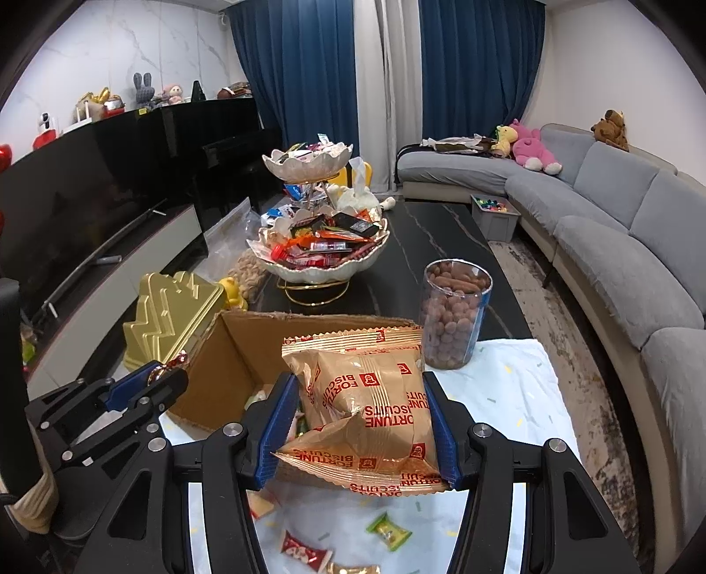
The distance between the lens and the surface at <347, 88> is 181 cm.
The z-distance from the camera to the white cloth @ <508, 398> is 34 cm.
The scene depth at the surface at <164, 145> is 119 cm.
In camera coordinates, the surface at <447, 333> has a depth of 36 cm.
